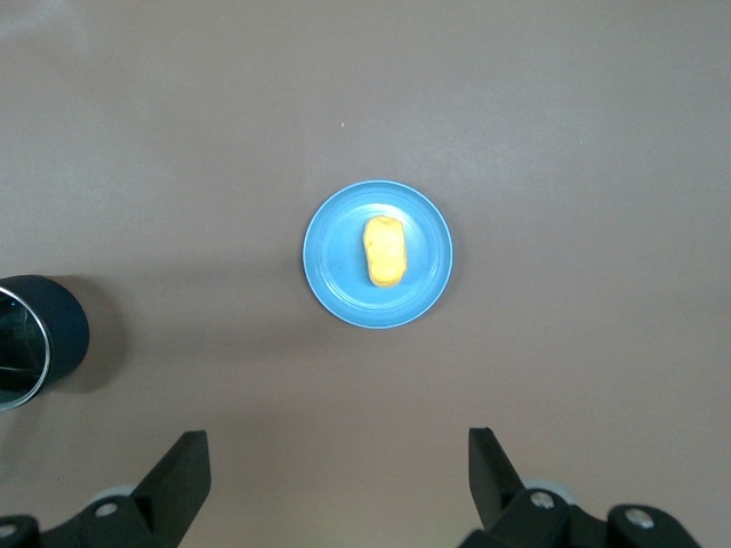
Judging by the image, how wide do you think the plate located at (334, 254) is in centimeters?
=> It's about 19.7 centimetres across.
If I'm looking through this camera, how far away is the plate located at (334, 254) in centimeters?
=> About 59.9 centimetres.
